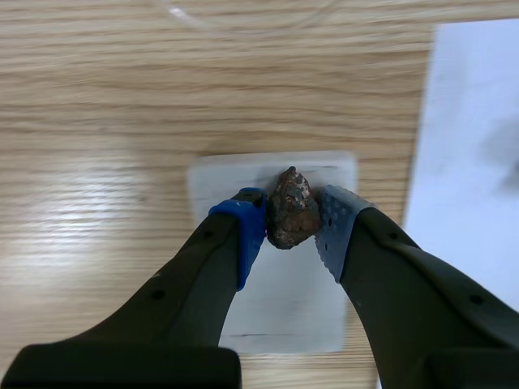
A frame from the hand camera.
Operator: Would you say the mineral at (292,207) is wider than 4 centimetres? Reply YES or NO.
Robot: NO
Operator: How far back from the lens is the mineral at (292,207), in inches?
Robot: ~4.7 inches
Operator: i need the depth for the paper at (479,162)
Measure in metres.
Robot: ~0.119 metres
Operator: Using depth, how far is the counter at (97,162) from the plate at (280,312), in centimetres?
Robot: ~9.7 centimetres
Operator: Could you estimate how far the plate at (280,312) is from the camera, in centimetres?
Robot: ~13.8 centimetres
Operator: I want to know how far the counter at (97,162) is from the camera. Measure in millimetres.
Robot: ~124 millimetres
